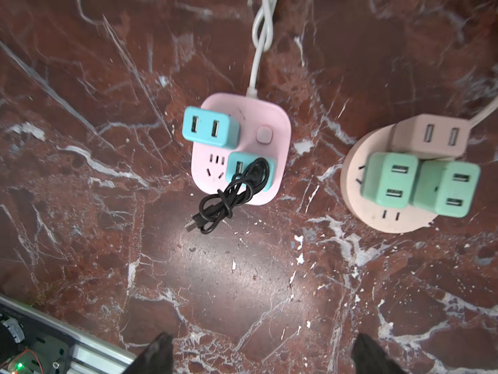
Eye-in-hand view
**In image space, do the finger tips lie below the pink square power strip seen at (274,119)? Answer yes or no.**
Yes.

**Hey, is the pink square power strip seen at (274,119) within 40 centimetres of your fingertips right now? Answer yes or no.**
Yes.

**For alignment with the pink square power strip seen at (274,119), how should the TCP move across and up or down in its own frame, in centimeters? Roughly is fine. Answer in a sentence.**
The alignment correction needed for the pink square power strip seen at (274,119) in the gripper frame is 2 centimetres to the right and 6 centimetres up.

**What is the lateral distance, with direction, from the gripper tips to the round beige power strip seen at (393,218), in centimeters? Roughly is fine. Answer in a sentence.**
The left/right gap between the gripper fingers and the round beige power strip seen at (393,218) measures 14 centimetres to the right.

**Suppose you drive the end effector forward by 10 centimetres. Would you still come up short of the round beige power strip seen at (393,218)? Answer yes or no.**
Yes.

